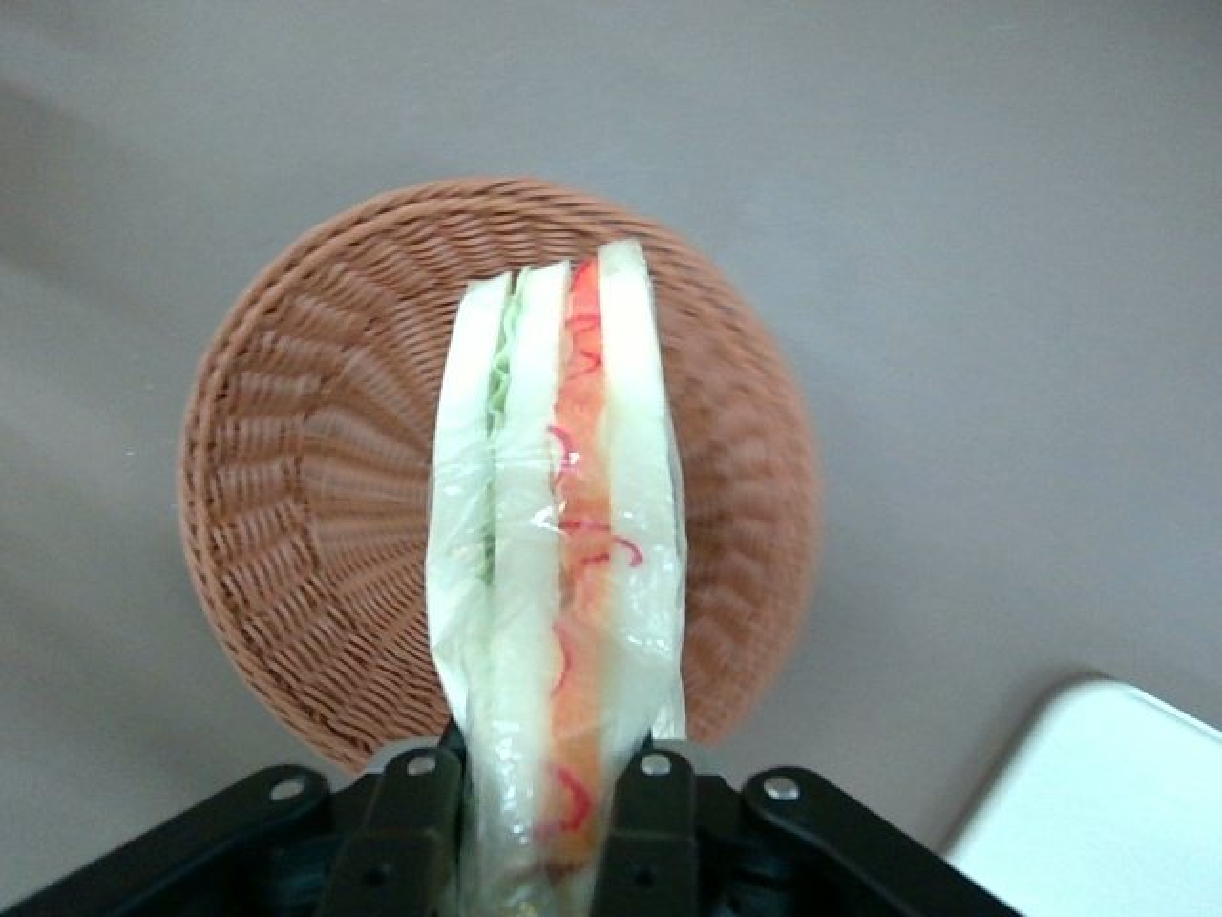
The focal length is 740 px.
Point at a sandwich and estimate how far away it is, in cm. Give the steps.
Location: (558, 575)
Edges: (426, 578), (684, 578)
Size in the image = 684 − 426 = 258 px
Physical size ≈ 4.9 cm
Depth = focal length × physical size ÷ size in the image = 740 × 4.9 ÷ 258 = 14.1 cm
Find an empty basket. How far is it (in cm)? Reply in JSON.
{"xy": [308, 497], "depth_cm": 38.2}
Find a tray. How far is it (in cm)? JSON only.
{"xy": [1108, 805], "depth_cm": 38.8}
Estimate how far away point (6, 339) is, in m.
0.40
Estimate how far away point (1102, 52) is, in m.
0.34
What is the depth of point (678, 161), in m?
0.36
